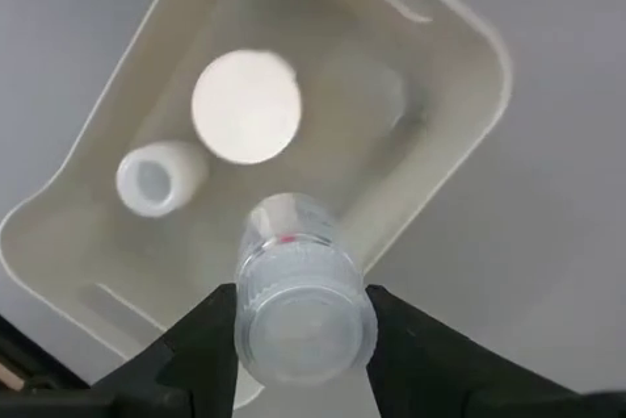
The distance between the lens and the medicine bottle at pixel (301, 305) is 0.097 meters.
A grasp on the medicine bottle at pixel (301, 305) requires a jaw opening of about 0.031 meters.
